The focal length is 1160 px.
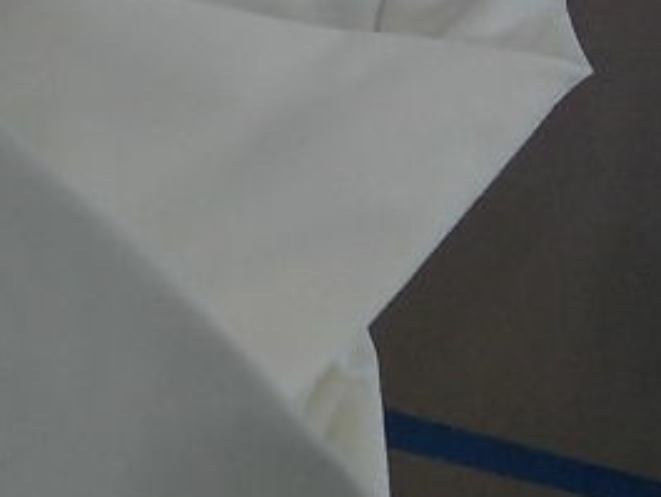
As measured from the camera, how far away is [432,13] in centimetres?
32.3

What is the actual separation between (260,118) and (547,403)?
0.122 metres

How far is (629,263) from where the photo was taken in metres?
0.357

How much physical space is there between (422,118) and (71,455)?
0.140 meters

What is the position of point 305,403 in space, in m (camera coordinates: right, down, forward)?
(-0.006, 0.037, 0.285)

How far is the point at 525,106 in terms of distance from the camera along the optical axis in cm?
32.9

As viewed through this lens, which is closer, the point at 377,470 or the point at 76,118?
the point at 76,118

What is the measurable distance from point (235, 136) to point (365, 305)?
55 millimetres

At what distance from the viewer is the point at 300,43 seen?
295 mm

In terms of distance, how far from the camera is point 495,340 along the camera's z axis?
13.03 inches

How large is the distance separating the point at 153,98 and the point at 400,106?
68mm

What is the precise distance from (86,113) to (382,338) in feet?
0.327

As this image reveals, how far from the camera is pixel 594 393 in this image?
34.8cm

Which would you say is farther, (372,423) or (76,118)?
(372,423)

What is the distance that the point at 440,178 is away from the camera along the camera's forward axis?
314 mm

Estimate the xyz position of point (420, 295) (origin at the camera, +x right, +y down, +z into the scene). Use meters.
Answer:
(0.025, 0.013, 0.319)

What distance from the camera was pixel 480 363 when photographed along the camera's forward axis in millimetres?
328

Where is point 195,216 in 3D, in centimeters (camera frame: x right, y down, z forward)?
(-3.3, -0.8, 28.1)

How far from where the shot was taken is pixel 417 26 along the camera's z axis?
321 mm
